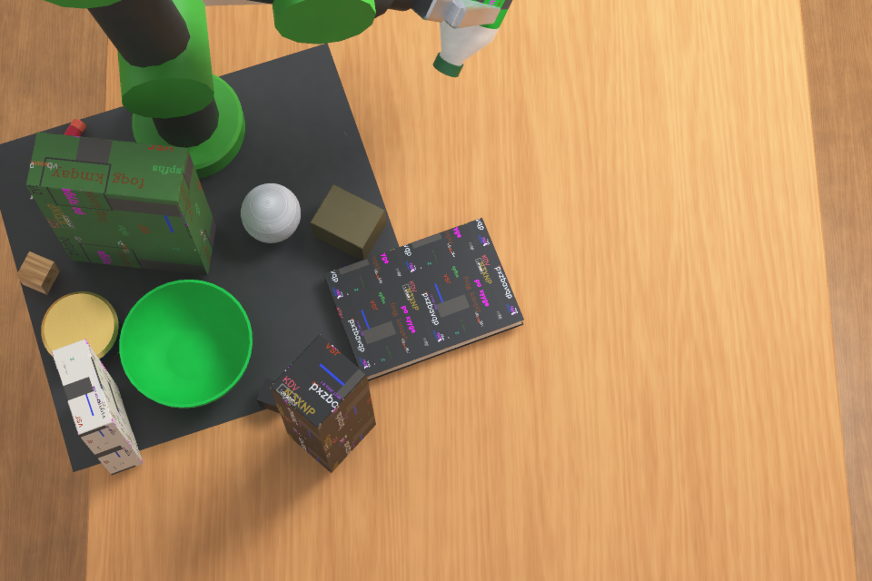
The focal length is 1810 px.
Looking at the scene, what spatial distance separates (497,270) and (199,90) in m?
0.387

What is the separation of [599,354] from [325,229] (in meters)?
0.332

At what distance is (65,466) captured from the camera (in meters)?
2.757

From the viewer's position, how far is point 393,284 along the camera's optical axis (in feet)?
6.569

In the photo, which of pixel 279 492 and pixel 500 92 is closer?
pixel 279 492

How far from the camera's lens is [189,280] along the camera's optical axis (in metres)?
1.971

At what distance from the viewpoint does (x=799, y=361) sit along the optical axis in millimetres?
1985

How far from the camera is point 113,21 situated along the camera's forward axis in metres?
1.744

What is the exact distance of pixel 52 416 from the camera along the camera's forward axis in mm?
2783

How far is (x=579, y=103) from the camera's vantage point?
209.0 cm

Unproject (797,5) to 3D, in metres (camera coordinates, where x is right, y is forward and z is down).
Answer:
(0.425, 2.126, -0.335)

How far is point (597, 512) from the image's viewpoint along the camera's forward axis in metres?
1.935

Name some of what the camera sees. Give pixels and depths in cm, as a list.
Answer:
- box (123, 202): 183.7 cm

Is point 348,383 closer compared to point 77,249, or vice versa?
point 348,383

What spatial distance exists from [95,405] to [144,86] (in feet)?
1.080

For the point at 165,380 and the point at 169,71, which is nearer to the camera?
the point at 169,71

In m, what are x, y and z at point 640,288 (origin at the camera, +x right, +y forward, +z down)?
(0.228, 2.016, -0.003)

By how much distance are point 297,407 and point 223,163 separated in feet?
1.307
